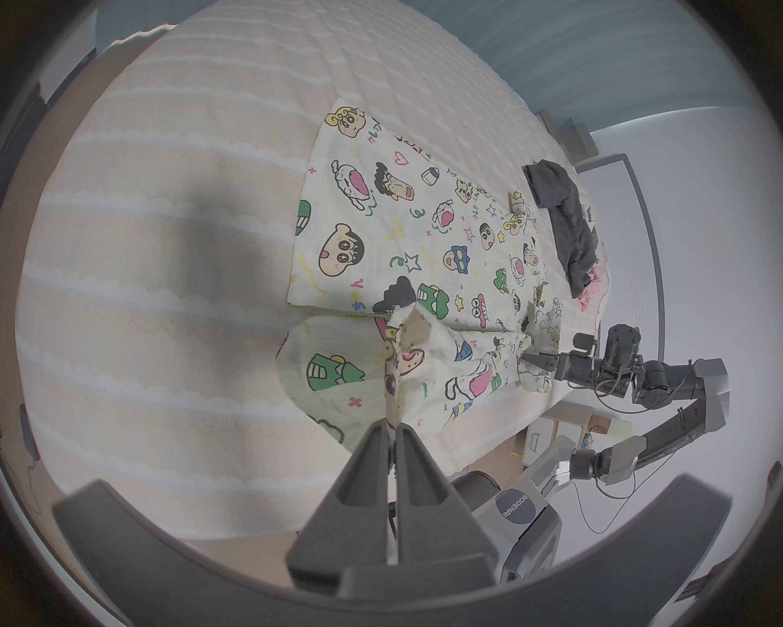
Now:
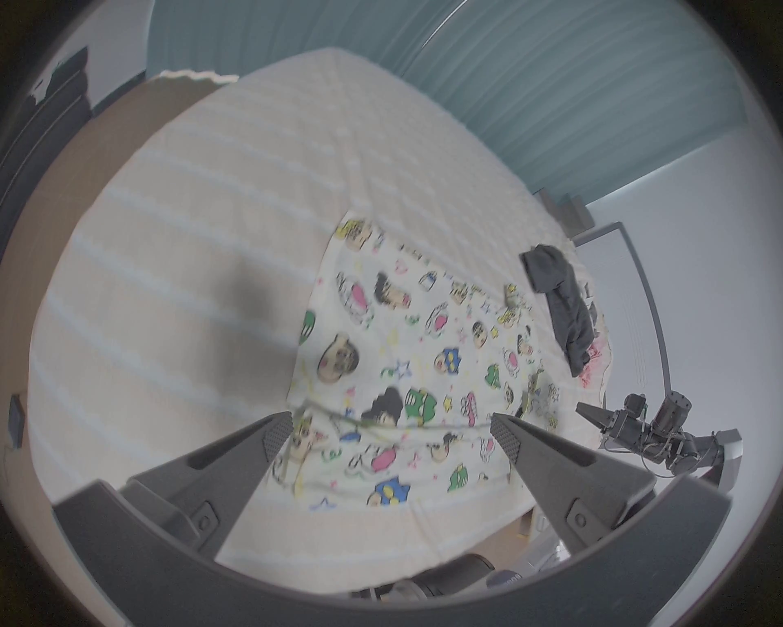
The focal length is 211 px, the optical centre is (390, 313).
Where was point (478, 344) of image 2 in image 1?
[486, 246]
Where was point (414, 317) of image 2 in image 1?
[419, 211]
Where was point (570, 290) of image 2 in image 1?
[574, 209]
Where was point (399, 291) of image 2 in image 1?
[401, 183]
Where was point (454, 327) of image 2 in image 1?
[461, 225]
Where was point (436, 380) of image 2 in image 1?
[447, 277]
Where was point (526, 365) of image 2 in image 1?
[532, 276]
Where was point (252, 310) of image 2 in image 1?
[238, 207]
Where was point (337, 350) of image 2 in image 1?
[339, 241]
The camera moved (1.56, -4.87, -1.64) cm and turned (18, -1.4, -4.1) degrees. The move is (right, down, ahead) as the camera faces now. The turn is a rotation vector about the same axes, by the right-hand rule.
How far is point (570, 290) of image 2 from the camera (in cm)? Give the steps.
Same point in image 1: (574, 209)
Lens distortion: too large to triangulate
Estimated depth ≈ 58.8 cm
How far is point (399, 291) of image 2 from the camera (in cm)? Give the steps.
Same point in image 1: (401, 183)
Lens distortion: too large to triangulate
Estimated depth ≈ 29.3 cm
